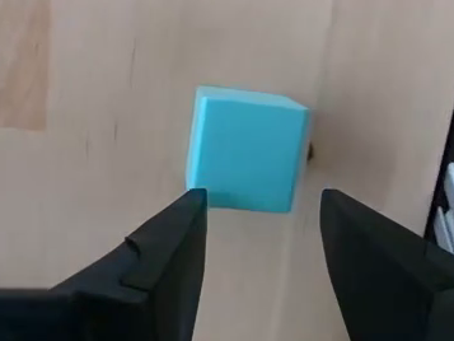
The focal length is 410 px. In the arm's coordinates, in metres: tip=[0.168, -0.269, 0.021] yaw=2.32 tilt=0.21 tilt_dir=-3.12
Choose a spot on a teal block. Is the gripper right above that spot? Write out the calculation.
Teal block: at (248, 130)
Where the gripper would land: (260, 193)
Error right in the image ~ -0.004 m
Error up in the image ~ 0.019 m
Image right, in the arm's axes = (cos(yaw), sin(yaw)) = (cos(2.32), sin(2.32)) = (-0.681, 0.732)
Image up, in the arm's axes = (-sin(yaw), cos(yaw)) = (-0.732, -0.681)
Move = error right * image right + error up * image up = -0.004 * (-0.681, 0.732) + 0.019 * (-0.732, -0.681) = (-0.011, -0.016) m
Target = tip + move = (0.168, -0.269) + (-0.011, -0.016) = (0.157, -0.285) m
Length of the move = sqrt((-0.011)**2 + (-0.016)**2) = 0.019 m
Lined up (within 0.02 m)? 0.019 < 0.02, so yes
